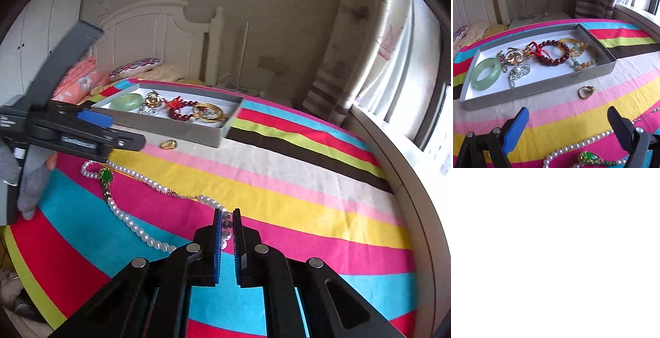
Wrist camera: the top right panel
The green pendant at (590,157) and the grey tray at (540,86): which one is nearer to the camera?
the green pendant
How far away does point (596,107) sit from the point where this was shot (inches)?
around 6.0 in
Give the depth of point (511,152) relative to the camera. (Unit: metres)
around 0.118 m
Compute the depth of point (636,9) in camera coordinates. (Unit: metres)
around 0.414 m
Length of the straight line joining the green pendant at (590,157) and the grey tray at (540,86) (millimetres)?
around 117 mm
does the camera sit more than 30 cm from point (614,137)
no
